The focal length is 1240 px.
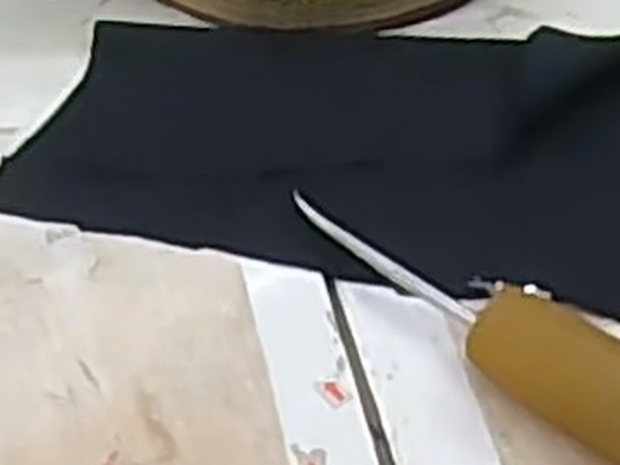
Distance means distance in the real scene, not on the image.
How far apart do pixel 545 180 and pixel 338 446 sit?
12.5cm

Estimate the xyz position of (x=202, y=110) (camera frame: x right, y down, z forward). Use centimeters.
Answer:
(-3.9, -4.4, 45.0)

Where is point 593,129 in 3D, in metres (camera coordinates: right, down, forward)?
(0.097, -0.036, 0.433)

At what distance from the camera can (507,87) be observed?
44.8cm

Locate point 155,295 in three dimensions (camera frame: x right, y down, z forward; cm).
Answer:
(-4.9, 2.0, 39.2)

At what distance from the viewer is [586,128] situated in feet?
1.422

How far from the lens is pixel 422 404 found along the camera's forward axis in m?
0.362

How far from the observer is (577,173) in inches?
16.55

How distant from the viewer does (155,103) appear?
45.5 cm

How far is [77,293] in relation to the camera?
0.393m

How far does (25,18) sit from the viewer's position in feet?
1.652

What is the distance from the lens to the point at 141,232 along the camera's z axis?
16.12 inches

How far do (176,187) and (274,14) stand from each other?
0.092 metres

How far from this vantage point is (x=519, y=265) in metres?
0.396

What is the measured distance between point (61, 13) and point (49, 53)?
0.093 ft

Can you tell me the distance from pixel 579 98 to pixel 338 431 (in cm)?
16.1
